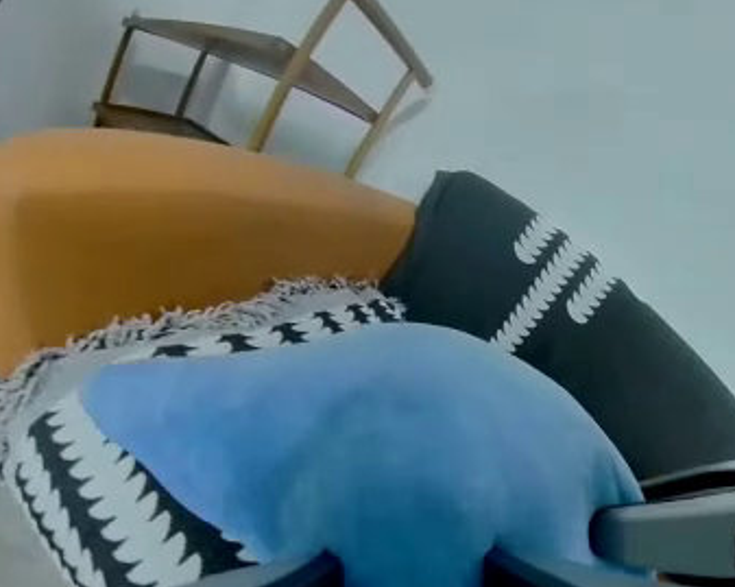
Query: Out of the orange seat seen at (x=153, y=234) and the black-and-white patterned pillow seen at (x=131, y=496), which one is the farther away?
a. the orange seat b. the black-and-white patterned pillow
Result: a.
